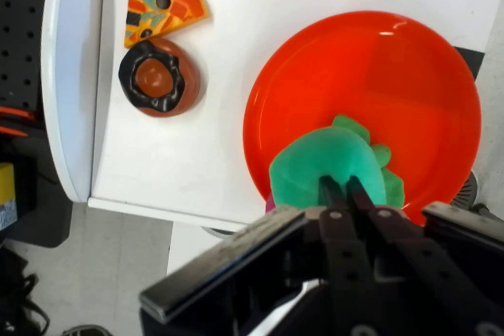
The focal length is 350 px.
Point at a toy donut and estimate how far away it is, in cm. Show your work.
Pixel: (159, 79)
Endpoints: (133, 105), (185, 52)
Size in the image = √((185 − 133)² + (105 − 52)²) = 74 px
Actual size ≈ 5.6 cm
Distance = focal length × actual size / size in the image = 350 × 5.6 / 74 = 26.5 cm
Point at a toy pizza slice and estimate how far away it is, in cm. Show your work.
Pixel: (164, 12)
Endpoints: (126, 19), (202, 19)
Size in the image = 202 − 126 = 76 px
Actual size ≈ 5.5 cm
Distance = focal length × actual size / size in the image = 350 × 5.5 / 76 = 25.3 cm
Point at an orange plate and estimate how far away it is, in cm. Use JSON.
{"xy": [382, 67], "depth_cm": 27.5}
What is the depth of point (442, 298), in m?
0.080
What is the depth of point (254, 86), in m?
0.266
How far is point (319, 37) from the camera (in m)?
0.266
